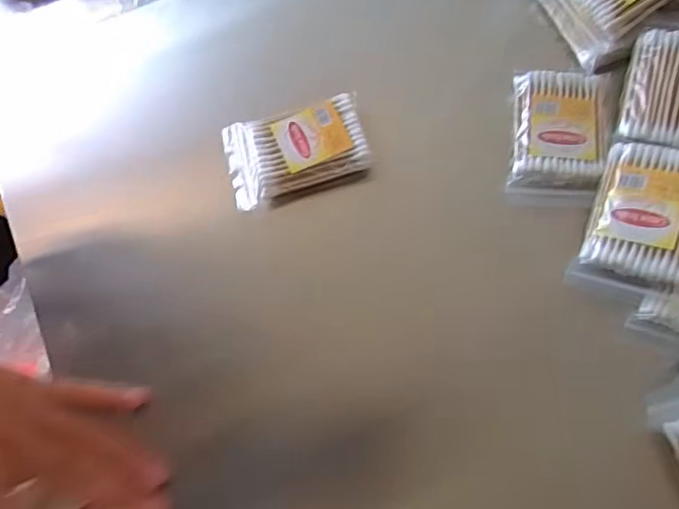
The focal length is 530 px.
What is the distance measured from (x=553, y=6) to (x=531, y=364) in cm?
48.1

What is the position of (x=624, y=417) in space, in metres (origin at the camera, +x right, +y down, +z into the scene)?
(0.358, 0.205, 0.672)

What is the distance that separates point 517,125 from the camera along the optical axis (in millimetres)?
342

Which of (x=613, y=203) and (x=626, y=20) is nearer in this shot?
(x=613, y=203)

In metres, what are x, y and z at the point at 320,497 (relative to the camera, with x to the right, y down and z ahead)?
(-0.024, 0.304, 0.669)

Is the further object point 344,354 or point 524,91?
point 344,354

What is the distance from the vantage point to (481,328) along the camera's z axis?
72.7cm

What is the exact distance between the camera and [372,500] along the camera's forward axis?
2.233ft

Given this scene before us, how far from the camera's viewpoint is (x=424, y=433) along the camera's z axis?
718mm

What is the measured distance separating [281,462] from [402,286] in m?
0.277

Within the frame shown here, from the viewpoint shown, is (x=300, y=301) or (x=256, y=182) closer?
(x=256, y=182)

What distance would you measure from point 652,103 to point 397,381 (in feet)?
1.622

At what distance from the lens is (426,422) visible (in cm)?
72.1

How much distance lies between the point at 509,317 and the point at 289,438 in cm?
33.1

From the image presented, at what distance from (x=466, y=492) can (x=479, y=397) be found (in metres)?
0.121

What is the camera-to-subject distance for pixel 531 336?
0.712 meters

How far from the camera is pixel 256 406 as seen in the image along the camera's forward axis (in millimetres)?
689

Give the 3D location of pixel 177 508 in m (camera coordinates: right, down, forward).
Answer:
(-0.186, 0.292, 0.614)

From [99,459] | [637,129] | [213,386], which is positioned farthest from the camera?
[213,386]

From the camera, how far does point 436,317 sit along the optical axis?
2.410ft

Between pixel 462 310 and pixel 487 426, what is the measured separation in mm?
158

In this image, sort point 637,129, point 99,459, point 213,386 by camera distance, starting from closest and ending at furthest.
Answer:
point 99,459
point 637,129
point 213,386

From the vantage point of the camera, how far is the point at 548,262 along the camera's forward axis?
69.4cm
